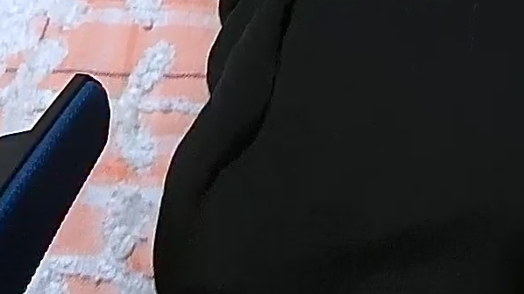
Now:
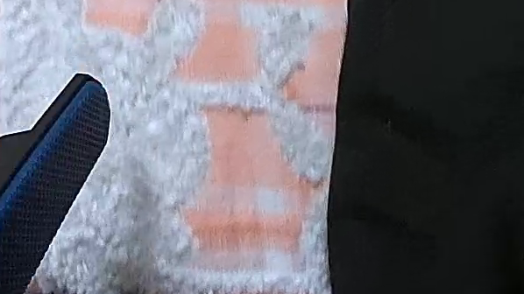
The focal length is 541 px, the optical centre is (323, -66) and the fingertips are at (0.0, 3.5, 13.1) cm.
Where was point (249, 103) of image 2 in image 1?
[97, 274]
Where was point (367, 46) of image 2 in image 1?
[179, 243]
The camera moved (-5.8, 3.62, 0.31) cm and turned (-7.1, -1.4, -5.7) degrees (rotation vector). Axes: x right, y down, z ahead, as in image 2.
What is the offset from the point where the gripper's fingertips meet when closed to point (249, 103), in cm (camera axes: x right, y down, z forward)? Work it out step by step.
Same point in image 1: (97, 274)
Lens distortion: too large to triangulate
Depth by eye ≈ 14.9 cm
Right of the camera ≈ -2.1 cm
Down from the camera ≈ 4.9 cm
From the fingertips = (right, down, depth) - fingertips = (-2.1, 4.9, 14.9) - (0.0, 3.5, 13.1) = (-2.1, 1.4, 1.8) cm
Between the fingers? no
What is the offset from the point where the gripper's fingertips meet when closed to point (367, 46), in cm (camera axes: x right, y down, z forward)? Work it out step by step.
Same point in image 1: (179, 243)
Lens distortion: too large to triangulate
Depth by eye ≈ 13.9 cm
Right of the camera = (x - centre x) × depth / focal length = (367 - 323) × 13.9 / 541 = 1.1 cm
Down from the camera = (y - centre y) × depth / focal length = (46 - (-66)) × 13.9 / 541 = 2.9 cm
From the fingertips = (right, down, depth) - fingertips = (1.1, 2.9, 13.9) - (0.0, 3.5, 13.1) = (1.1, -0.6, 0.8) cm
Between the fingers? maybe
